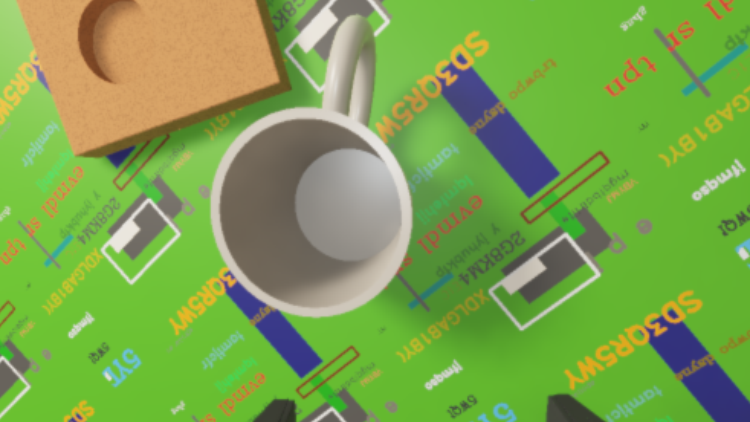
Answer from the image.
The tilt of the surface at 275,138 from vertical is 3 degrees.
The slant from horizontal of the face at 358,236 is 0 degrees.
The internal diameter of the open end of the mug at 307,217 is 6.6 centimetres.
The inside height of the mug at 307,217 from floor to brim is 6.0 centimetres.
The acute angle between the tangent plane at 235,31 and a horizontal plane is 0 degrees.
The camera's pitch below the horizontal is 79 degrees.
